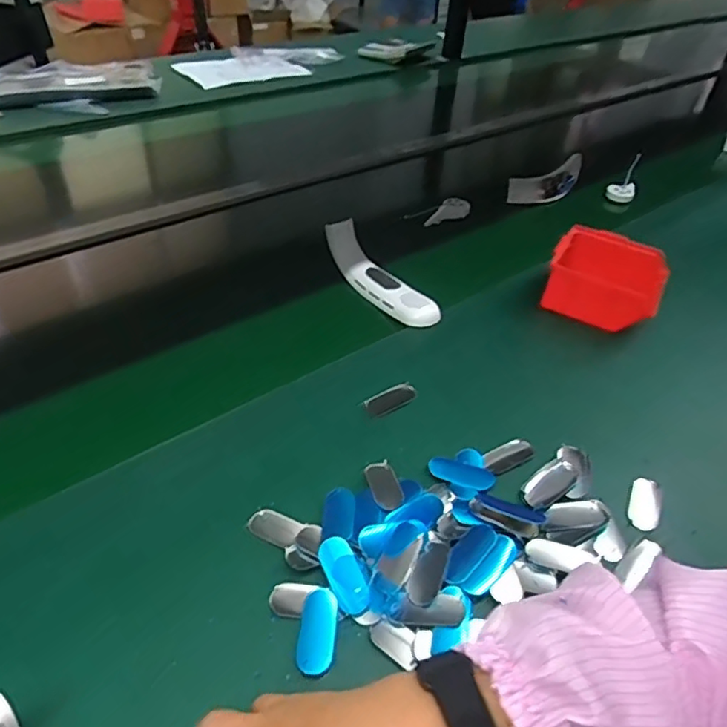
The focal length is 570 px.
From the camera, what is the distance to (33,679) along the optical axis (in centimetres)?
37.8

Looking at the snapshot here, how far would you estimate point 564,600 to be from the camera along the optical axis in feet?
1.037

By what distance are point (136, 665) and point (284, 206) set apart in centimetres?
188.0

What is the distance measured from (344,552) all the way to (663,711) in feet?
0.755

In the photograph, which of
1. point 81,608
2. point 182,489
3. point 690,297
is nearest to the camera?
point 81,608

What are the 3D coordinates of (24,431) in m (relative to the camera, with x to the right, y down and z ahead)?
(-0.409, 0.082, 0.686)

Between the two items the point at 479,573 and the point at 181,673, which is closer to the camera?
the point at 181,673

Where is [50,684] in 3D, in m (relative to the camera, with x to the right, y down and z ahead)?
(-0.209, 0.213, 0.378)

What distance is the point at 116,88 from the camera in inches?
45.11

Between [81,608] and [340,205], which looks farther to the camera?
[340,205]

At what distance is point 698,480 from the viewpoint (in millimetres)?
553

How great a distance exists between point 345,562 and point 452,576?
83mm

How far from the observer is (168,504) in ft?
1.573

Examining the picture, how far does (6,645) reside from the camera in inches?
15.39

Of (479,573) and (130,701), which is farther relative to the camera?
(479,573)

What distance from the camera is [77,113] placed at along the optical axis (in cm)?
109.9

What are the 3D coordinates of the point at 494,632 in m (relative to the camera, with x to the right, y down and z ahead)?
(0.071, 0.146, 0.312)

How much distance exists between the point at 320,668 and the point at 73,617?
18.5 centimetres

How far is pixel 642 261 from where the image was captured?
0.732m

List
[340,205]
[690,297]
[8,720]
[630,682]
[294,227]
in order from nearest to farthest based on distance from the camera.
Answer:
[630,682] → [8,720] → [690,297] → [340,205] → [294,227]

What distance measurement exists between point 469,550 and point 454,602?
4.6 centimetres

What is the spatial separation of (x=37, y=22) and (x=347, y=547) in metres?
1.462

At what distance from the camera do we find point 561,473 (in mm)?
519
